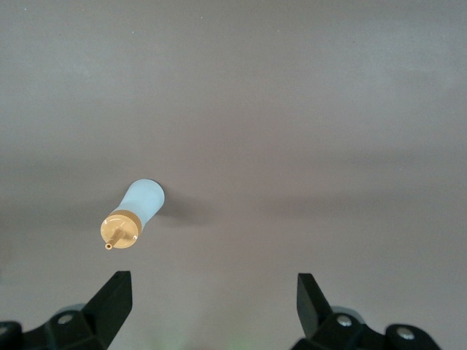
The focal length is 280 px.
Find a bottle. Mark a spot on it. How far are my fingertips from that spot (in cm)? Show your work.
Where the fingertips would meet: at (216, 278), depth ≈ 16.4 cm
Bottle: at (122, 227), depth ≈ 39.2 cm
Ahead = object depth - fingertip depth = 39.2 - 16.4 = 22.8 cm
Right of the fingertips ≈ -14.7 cm
Down from the fingertips ≈ 1.2 cm
Straight-line distance = sqrt(ahead^2 + right^2 + down^2) = sqrt(22.8^2 + (-14.7)^2 + 1.2^2) = 27.2 cm
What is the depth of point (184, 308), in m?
0.614
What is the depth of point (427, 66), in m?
0.491
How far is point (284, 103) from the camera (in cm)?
50.5
